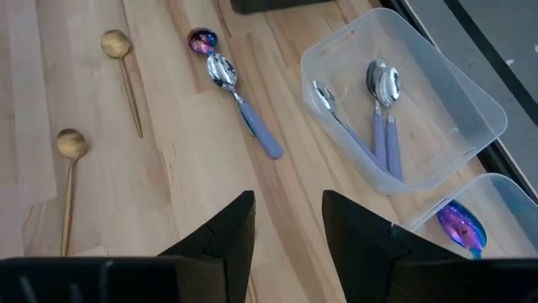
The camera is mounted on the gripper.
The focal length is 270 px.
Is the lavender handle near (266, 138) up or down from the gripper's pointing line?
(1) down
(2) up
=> 1
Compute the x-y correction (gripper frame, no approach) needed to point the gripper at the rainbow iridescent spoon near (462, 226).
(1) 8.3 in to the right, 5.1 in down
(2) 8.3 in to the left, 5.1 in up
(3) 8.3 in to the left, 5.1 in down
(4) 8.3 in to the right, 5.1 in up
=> 1
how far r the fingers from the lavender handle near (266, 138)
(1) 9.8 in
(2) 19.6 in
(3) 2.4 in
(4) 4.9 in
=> 1
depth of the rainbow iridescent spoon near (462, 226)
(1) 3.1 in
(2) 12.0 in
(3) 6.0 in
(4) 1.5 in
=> 2
